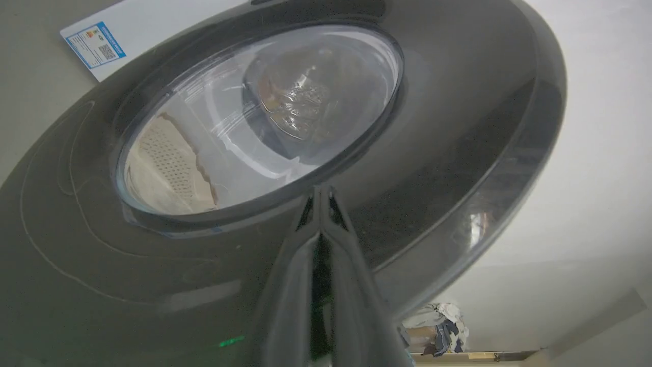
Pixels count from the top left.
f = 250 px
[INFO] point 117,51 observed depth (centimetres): 50.5
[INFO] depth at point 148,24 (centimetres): 48.2
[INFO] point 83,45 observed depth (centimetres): 50.2
